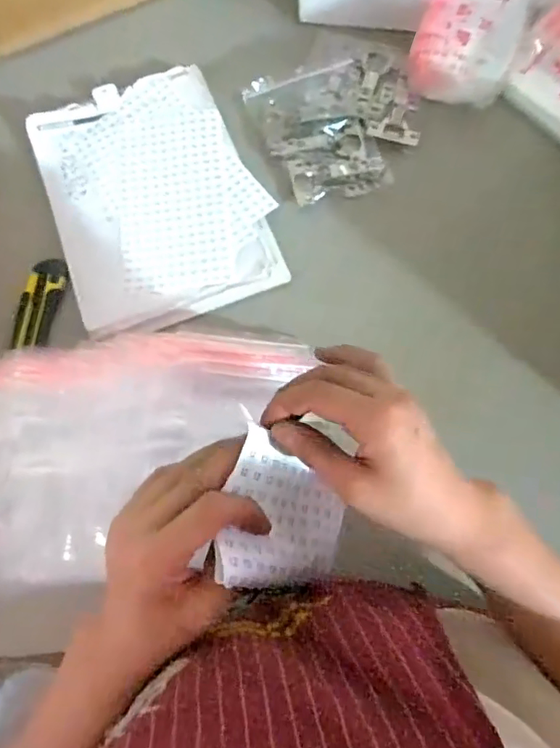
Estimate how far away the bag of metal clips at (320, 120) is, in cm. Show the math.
Edge pixels: (261, 138), (415, 100)
Physical size ≈ 19.1 cm
Size in pixels = √((415 - 261)² + (138 - 100)²) = 159 px
Focal length ≈ 540 px
Depth = focal length × physical size / size in pixels = 540 × 19.1 / 159 = 64.9 cm
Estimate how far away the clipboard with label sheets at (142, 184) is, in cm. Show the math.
Edge pixels: (111, 83), (180, 320)
Physical size ≈ 28.8 cm
Size in pixels = √((180 - 111)² + (320 - 83)²) = 247 px
Depth = focal length × physical size / size in pixels = 540 × 28.8 / 247 = 63.0 cm
